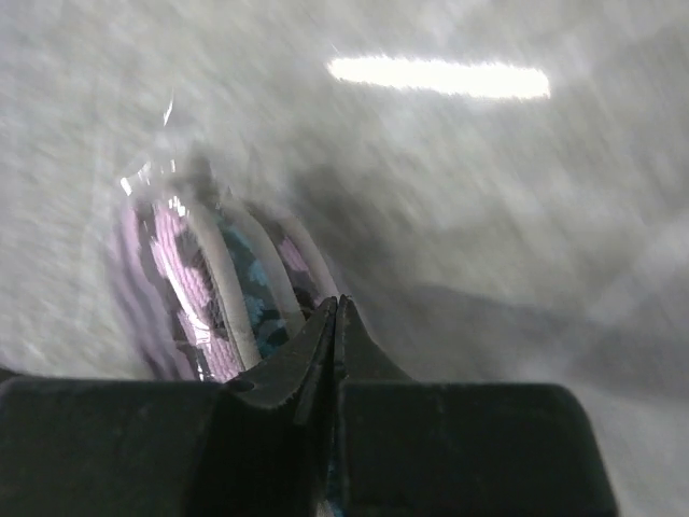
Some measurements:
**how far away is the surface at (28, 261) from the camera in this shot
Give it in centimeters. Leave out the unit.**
39.8

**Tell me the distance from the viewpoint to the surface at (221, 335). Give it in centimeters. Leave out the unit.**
14.9

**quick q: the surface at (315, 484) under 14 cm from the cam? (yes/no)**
Yes

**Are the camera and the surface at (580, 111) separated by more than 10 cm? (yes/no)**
Yes

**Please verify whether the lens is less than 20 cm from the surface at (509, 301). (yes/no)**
Yes

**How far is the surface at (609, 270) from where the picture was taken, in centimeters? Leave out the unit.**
13.9

